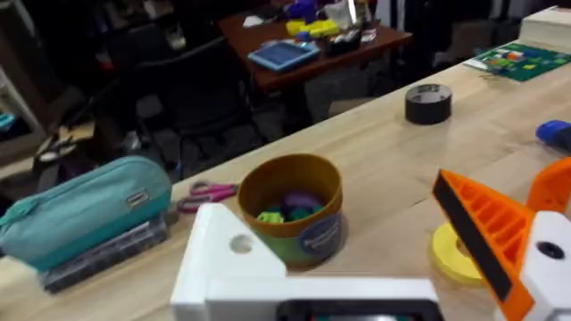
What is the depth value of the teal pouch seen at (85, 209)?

486 millimeters.

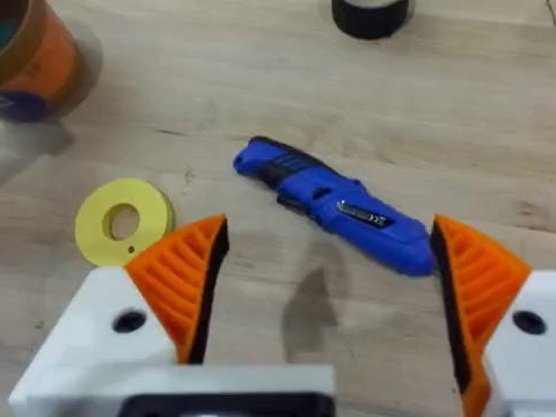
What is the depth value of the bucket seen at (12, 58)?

395 millimeters.

